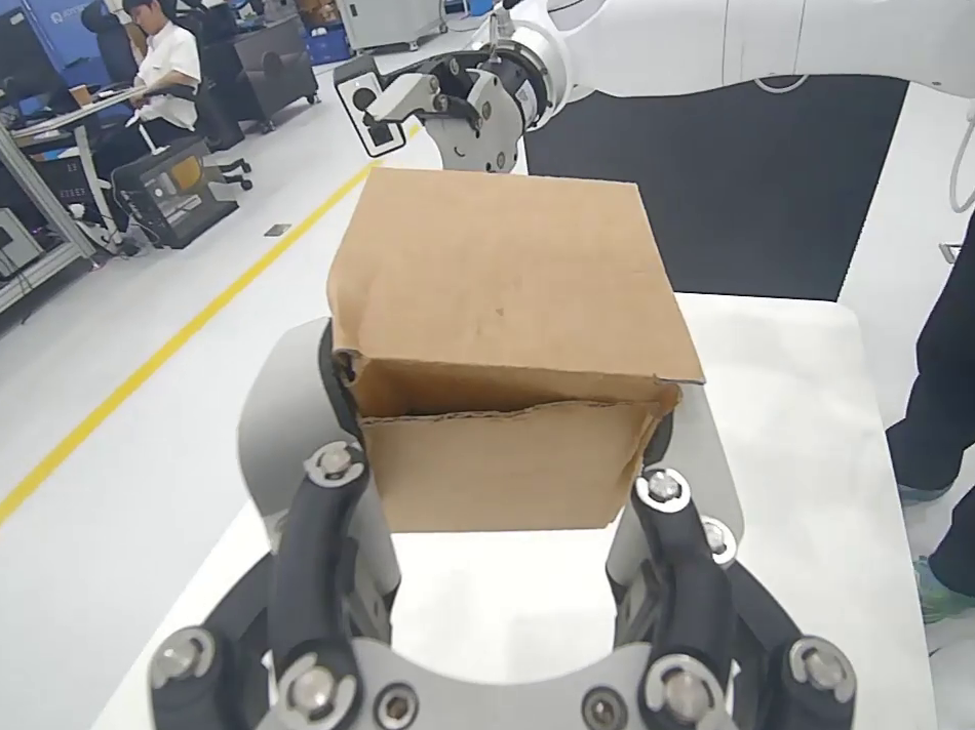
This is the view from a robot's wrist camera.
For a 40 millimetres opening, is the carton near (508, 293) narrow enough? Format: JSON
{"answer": false}
